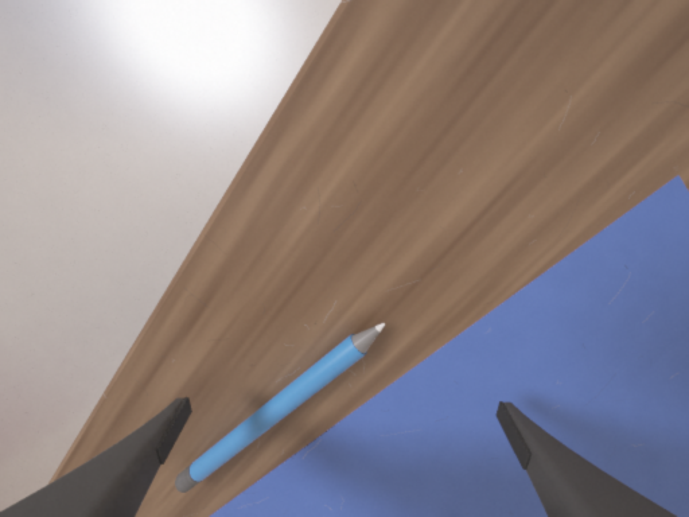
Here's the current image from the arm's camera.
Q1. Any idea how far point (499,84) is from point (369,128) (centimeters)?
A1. About 3.7 centimeters

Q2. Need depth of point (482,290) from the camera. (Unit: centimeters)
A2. About 11.3 centimeters

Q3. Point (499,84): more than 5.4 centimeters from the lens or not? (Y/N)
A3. Y

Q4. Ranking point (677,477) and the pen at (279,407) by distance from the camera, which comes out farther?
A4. Point (677,477)

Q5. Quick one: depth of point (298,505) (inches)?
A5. About 6.4 inches

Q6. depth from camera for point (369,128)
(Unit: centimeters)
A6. About 9.3 centimeters

